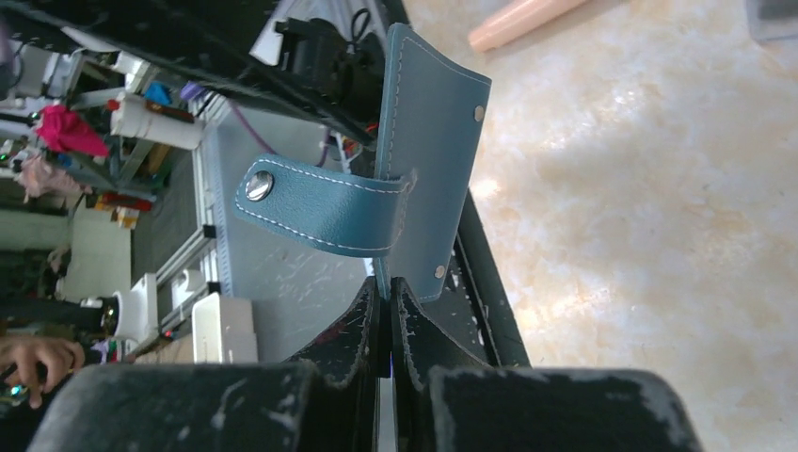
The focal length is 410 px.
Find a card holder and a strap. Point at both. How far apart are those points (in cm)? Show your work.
Card holder: pixel (428, 161), depth ≈ 15.7 cm
Strap: pixel (321, 207), depth ≈ 10.8 cm
Difference across the image ≈ 3.8 cm
Depth difference = 15.7 − 10.8 = 4.9 cm
Total distance = √(difference across the image² + depth difference²) = √(3.8² + 4.9²) = 6.2 cm
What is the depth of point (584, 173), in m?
0.348
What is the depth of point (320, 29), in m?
0.421
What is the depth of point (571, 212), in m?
0.353
